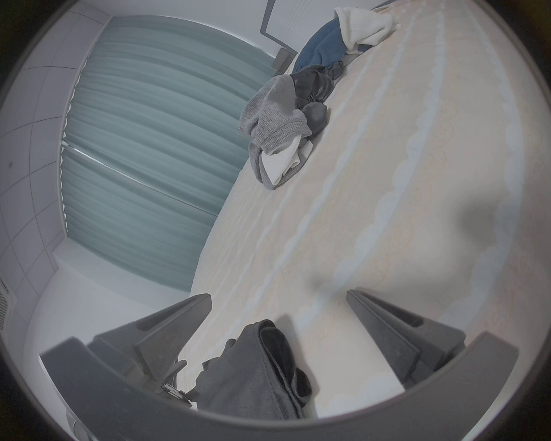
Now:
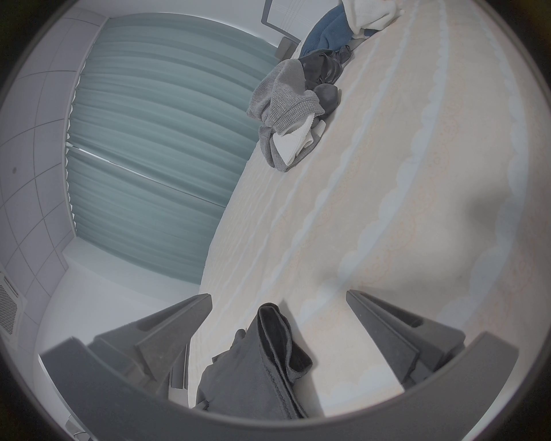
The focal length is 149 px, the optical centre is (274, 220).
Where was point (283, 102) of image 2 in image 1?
[270, 122]
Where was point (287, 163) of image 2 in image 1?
[273, 182]
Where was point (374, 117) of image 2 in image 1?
[359, 143]
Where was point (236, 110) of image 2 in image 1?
[231, 119]
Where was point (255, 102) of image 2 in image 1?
[245, 119]
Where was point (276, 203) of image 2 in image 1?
[262, 222]
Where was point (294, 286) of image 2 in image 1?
[274, 308]
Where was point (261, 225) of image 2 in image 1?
[248, 242]
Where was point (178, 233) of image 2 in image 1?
[169, 240]
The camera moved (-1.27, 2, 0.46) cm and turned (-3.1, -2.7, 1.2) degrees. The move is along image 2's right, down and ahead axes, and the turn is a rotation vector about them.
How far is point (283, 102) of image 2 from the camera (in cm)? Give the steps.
Same point in image 1: (270, 122)
Lens distortion: too large to triangulate
Depth ≈ 19.2 cm
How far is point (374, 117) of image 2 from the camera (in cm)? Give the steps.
Same point in image 1: (359, 143)
Lens distortion: too large to triangulate
Depth ≈ 12.4 cm
